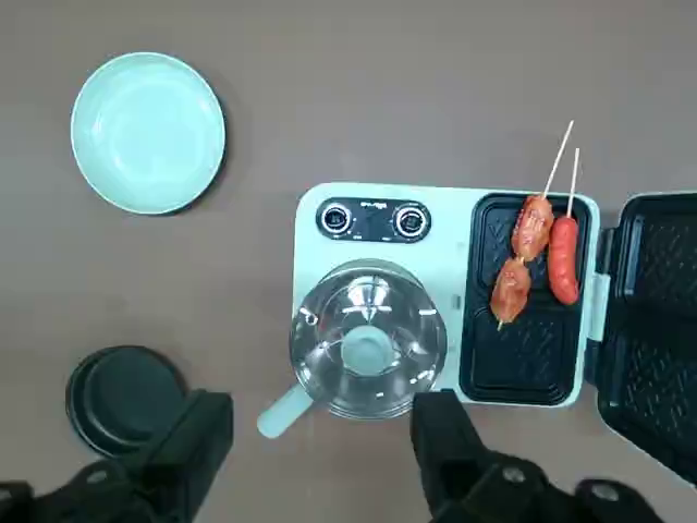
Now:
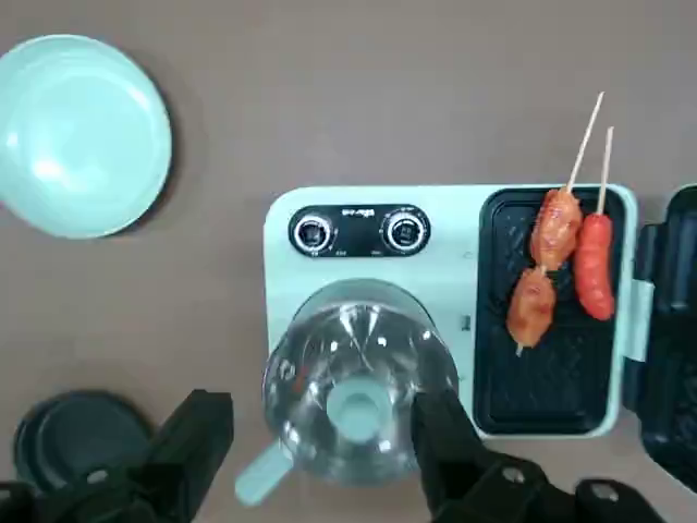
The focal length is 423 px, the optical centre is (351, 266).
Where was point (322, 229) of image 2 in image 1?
[344, 216]
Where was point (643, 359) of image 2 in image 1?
[601, 339]
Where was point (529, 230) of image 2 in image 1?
[512, 227]
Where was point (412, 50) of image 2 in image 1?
[424, 80]
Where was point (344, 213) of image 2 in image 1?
[362, 204]
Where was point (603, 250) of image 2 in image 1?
[570, 246]
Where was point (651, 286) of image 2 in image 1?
[608, 278]
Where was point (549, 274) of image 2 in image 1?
[526, 263]
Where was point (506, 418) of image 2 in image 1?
[487, 387]
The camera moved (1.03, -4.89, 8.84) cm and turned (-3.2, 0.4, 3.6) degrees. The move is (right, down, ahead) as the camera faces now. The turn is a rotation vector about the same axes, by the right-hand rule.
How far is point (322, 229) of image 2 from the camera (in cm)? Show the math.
Same point in image 1: (344, 216)
Lens distortion: small
Without the rotation = (344, 216) rotated by (3.2, -0.4, -3.6) degrees = (337, 193)
Disparity in y = 193 − 229 = -36 px
Pixels from centre = 193 − 266 = -73 px
Depth = (focal length × move down − pixels from centre × move ahead) / disparity = (423 × (-4.89) − (-73) × 8.84) / (-36) = (-2068.47 − (-645.32)) / (-36) = -1423.15 / (-36) = 39.5 cm
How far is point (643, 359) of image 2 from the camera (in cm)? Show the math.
Same point in image 1: (601, 339)
Lens distortion: small
Without the rotation = (601, 339) rotated by (3.2, -0.4, -3.6) degrees = (599, 299)
Disparity in y = 299 − 359 = -60 px
Pixels from centre = 299 − 266 = 33 px
Depth = (focal length × move down − pixels from centre × move ahead) / disparity = (423 × (-4.89) − 33 × 8.84) / (-60) = (-2068.47 − 291.72) / (-60) = -2360.19 / (-60) = 39.3 cm
